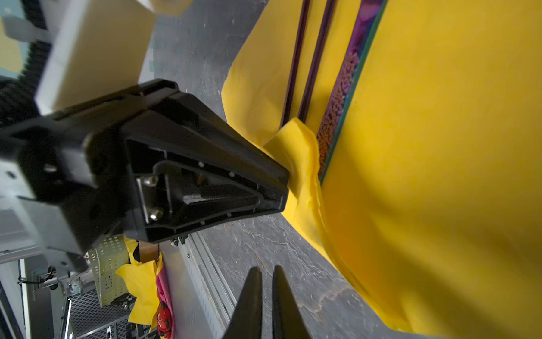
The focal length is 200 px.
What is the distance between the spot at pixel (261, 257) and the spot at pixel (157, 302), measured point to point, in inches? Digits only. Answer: 26.2
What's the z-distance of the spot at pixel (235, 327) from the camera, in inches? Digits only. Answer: 2.4
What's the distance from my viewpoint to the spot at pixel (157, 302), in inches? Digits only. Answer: 25.6
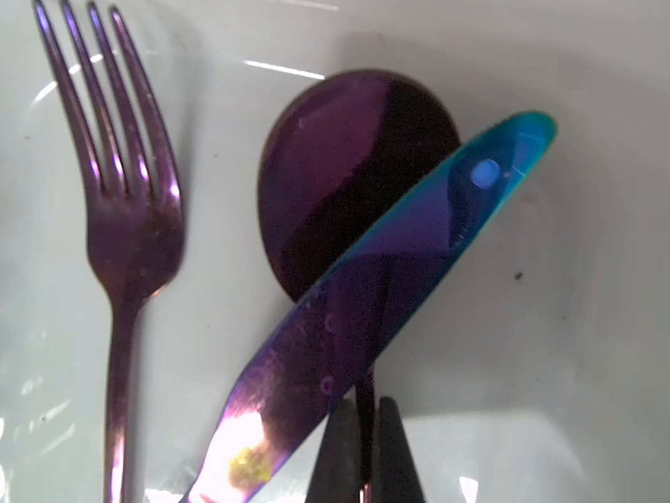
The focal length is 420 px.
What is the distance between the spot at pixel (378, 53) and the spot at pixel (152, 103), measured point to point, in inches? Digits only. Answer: 2.0
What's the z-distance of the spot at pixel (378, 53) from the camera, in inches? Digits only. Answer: 3.3
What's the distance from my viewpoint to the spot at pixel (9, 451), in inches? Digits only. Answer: 4.7
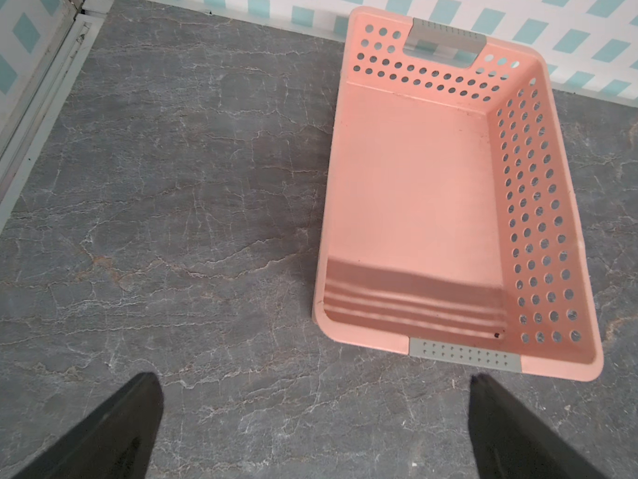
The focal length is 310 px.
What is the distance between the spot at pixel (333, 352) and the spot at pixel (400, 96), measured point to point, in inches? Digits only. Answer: 11.2
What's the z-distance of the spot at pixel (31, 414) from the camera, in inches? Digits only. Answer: 9.4
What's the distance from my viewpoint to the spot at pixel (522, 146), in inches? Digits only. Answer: 13.0
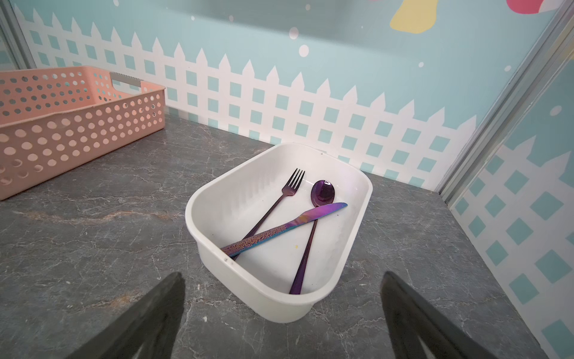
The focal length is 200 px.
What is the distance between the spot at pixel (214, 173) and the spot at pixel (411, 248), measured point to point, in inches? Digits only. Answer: 13.3
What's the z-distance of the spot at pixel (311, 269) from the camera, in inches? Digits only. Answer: 9.4
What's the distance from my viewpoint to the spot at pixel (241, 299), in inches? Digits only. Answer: 7.7
